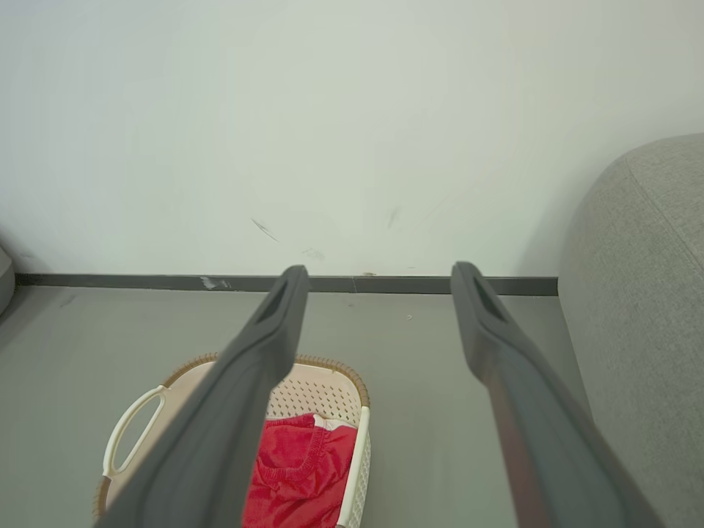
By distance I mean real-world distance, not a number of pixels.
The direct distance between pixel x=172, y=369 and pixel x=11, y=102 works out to 22 inches.
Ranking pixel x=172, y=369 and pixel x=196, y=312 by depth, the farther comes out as pixel x=196, y=312.
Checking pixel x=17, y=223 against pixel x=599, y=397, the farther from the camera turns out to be pixel x=17, y=223.
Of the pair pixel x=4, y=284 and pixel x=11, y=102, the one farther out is pixel x=4, y=284.
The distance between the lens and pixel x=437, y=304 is 27 inches.
